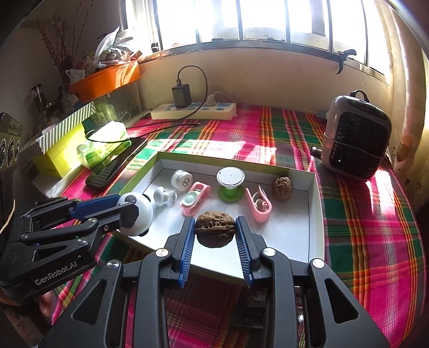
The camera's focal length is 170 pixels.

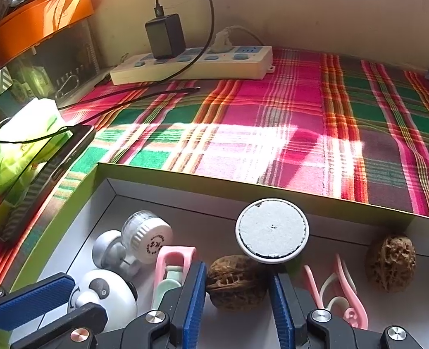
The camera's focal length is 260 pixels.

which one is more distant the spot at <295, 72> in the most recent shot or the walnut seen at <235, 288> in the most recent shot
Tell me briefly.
the spot at <295, 72> in the most recent shot
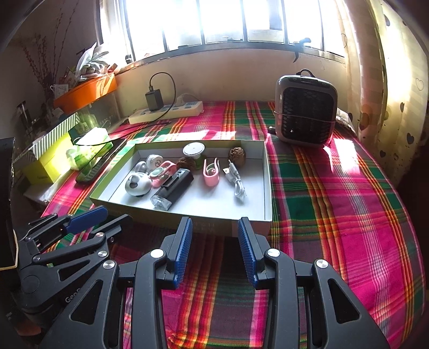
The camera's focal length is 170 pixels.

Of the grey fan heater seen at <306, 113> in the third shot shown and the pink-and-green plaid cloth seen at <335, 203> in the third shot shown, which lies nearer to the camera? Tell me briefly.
The pink-and-green plaid cloth, by the look of it.
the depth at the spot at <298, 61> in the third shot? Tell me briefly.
The spot at <298, 61> in the third shot sits about 0.382 meters away.
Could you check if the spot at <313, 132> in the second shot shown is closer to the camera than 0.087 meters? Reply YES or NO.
NO
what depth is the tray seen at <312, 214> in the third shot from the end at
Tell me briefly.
It's 0.169 meters away.
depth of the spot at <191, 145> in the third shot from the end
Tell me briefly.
I'd estimate 0.320 meters.
